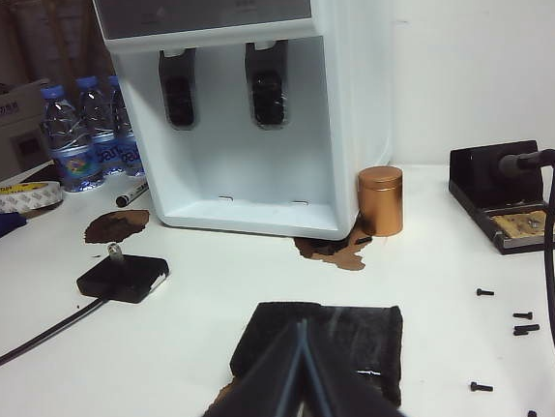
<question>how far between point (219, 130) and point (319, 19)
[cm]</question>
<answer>18.5</answer>
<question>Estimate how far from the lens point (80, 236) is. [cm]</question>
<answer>56.9</answer>
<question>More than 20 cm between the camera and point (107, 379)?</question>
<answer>Yes</answer>
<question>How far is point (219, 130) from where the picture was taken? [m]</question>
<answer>0.505</answer>
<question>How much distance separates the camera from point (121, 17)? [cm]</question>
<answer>43.1</answer>
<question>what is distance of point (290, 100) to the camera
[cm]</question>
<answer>44.4</answer>
